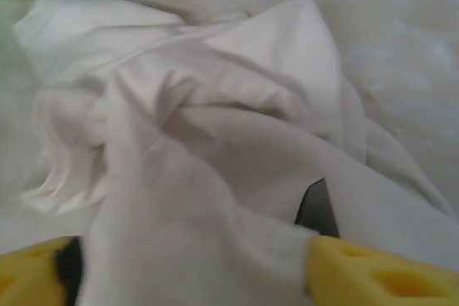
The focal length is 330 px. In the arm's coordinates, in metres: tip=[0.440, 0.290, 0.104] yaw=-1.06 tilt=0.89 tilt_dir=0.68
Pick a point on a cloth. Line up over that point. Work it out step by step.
Cloth: pixel (195, 130)
Spot straight below the gripper: (227, 262)
Offset right in the picture ≈ -0.008 m
Offset up in the picture ≈ 0.057 m
Picture right, in the arm's axes = (cos(yaw), sin(yaw)) = (cos(-1.06), sin(-1.06)) = (0.489, -0.872)
Picture up, in the arm's axes = (-sin(yaw), cos(yaw)) = (0.872, 0.489)
Move = offset right · picture right + offset up · picture up = -0.008 · (0.489, -0.872) + 0.057 · (0.872, 0.489) = (0.046, 0.035) m
Target = tip + move = (0.440, 0.290) + (0.046, 0.035) = (0.486, 0.325) m
Distance to move = √(0.046² + 0.035²) = 0.058 m
Lined up to begin with (within 0.02 m)? 0.058 ≥ 0.02, so no
